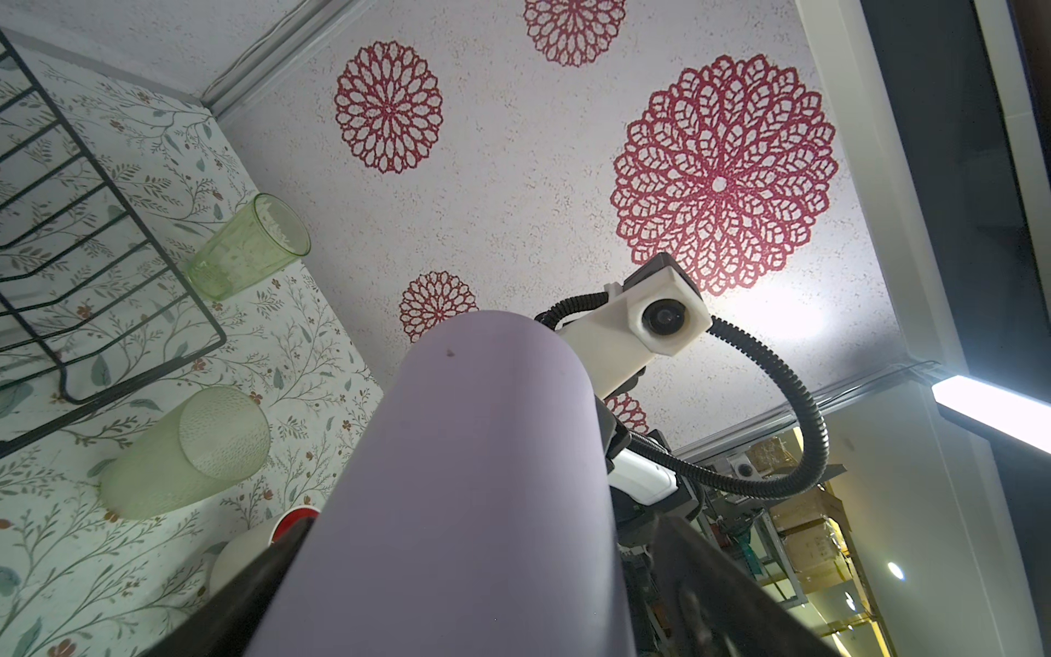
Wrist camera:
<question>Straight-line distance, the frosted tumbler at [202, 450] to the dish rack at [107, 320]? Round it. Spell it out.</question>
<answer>Twenty-one centimetres</answer>
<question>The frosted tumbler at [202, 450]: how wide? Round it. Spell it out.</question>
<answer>Seven centimetres</answer>
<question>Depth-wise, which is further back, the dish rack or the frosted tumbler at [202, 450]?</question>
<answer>The dish rack</answer>
